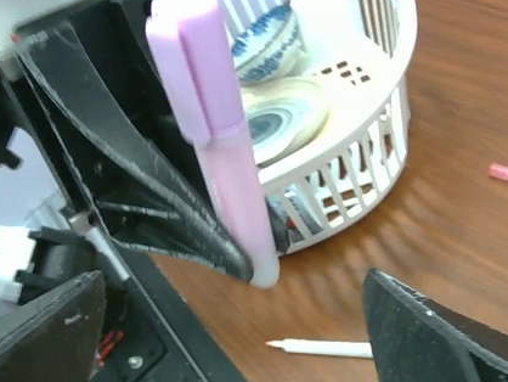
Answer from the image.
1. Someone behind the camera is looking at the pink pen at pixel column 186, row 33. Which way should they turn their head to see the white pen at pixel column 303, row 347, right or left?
Right
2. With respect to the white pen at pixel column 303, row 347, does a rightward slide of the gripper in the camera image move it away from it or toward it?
Toward it
